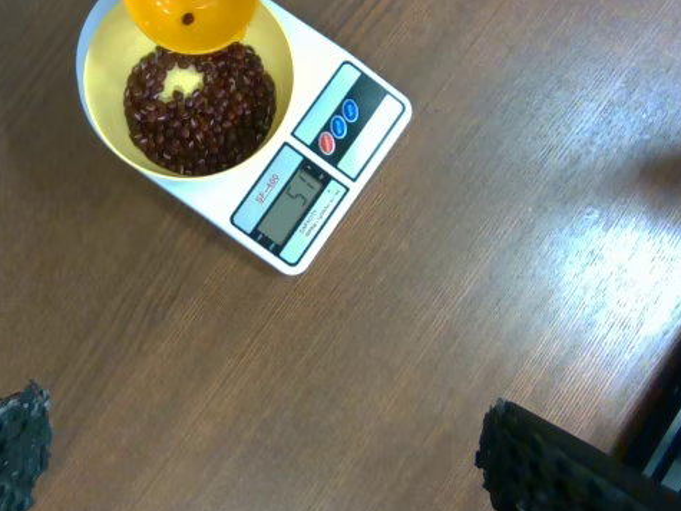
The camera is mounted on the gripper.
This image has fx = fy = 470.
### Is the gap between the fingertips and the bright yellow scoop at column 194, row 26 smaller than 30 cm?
Yes

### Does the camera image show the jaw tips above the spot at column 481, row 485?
Yes

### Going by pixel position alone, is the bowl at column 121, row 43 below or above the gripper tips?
Above

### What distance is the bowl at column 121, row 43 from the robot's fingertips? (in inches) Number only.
10.7

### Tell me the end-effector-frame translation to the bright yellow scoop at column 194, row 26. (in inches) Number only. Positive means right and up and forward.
[-1.5, +2.9, +7.3]

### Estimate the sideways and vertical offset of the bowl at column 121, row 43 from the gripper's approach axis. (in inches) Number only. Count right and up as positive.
[-3.7, +2.6]

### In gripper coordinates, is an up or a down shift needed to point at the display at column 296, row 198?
down

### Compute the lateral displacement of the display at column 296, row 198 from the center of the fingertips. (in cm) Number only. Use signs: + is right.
+1.6

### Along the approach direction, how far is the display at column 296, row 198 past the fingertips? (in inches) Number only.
9.2

